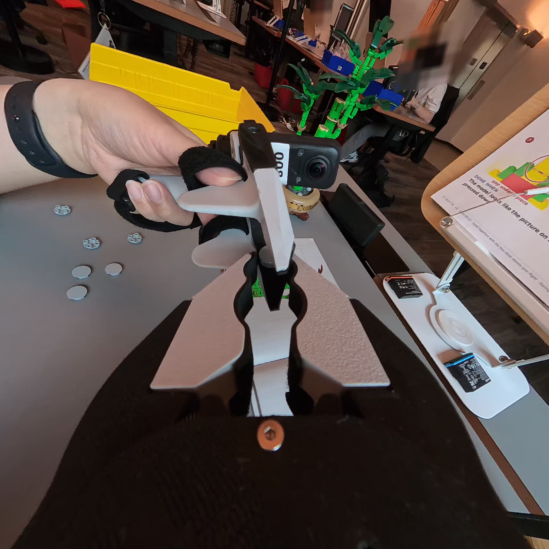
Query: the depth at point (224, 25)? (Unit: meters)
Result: About 1.285 meters.
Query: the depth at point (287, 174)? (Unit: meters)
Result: About 0.230 meters.
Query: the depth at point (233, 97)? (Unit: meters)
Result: About 0.526 meters.
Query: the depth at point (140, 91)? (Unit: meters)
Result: About 0.463 meters.
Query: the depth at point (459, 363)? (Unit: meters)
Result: About 0.315 meters.
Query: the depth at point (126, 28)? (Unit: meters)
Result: About 1.237 meters.
